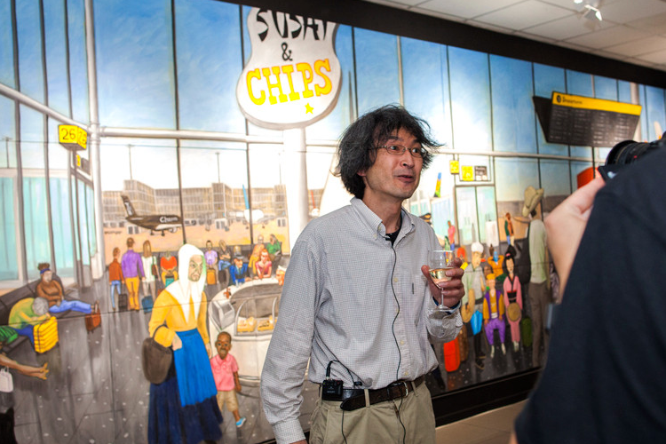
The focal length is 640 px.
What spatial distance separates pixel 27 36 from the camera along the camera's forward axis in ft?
11.7

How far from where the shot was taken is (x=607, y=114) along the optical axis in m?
6.90

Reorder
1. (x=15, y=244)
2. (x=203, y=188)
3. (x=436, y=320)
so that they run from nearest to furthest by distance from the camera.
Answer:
1. (x=436, y=320)
2. (x=15, y=244)
3. (x=203, y=188)

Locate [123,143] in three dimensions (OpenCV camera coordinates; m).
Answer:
(-1.19, -0.45, 3.84)

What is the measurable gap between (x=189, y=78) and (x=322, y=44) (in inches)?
41.5

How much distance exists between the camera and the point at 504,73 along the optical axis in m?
5.88

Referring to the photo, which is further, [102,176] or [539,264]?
[539,264]

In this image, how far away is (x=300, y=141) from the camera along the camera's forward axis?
4504 mm

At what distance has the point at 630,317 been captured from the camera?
1.50 feet

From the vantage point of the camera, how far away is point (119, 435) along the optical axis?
367 cm

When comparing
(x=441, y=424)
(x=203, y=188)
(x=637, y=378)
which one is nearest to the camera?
(x=637, y=378)

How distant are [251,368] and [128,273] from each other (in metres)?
0.97

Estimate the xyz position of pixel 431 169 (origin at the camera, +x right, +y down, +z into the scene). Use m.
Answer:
(0.80, -0.43, 5.20)

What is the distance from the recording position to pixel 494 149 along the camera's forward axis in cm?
575

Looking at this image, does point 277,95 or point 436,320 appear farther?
point 277,95

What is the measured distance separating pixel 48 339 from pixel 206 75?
1.80 meters

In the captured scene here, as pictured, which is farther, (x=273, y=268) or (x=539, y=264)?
(x=539, y=264)

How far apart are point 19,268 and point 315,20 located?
253cm

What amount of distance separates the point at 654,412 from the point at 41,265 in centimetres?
353

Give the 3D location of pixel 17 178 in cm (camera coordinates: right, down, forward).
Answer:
(-161, -22, 349)

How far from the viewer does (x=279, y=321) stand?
7.00 feet

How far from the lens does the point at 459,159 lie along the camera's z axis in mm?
5437

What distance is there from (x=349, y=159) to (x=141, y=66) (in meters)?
2.01
